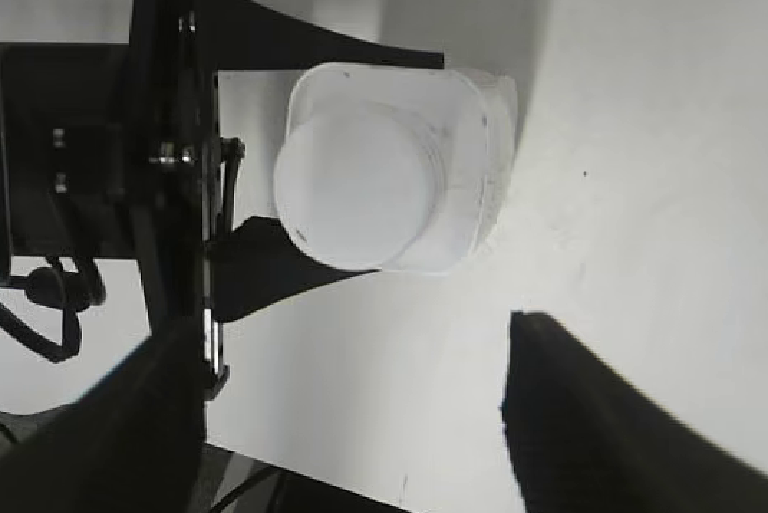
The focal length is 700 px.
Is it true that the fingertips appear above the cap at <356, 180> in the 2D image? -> no
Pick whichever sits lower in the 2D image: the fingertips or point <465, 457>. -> point <465, 457>
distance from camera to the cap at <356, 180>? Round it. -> 7 in
